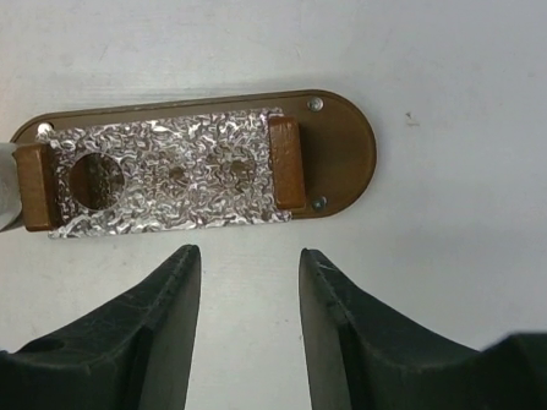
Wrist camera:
(1) depth from camera for the wooden block at column 285, row 131
No need to be exact.
Solution: 298 millimetres.
(2) Can I get the width of the wooden block at column 285, row 131? No need to be exact.
Solution: 19 millimetres.
(3) What size is the wooden block at column 285, row 131 along its longest edge? No need to be exact.
Solution: 59 millimetres.
